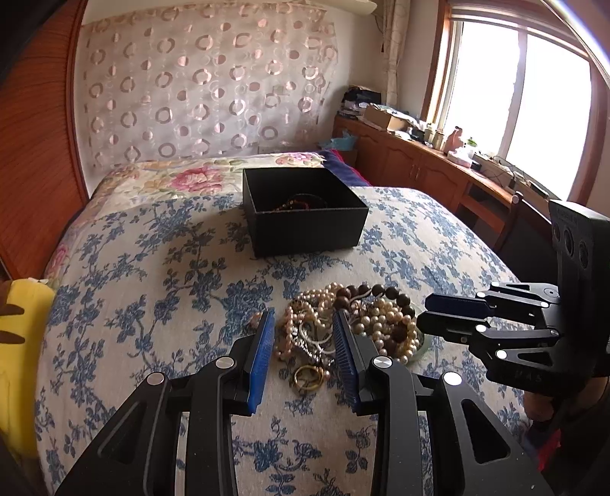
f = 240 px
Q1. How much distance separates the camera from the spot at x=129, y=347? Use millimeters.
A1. ~149 mm.

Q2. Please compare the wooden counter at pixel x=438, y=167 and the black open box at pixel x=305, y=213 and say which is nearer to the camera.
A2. The black open box.

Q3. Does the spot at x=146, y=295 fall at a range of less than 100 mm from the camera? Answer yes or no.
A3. No.

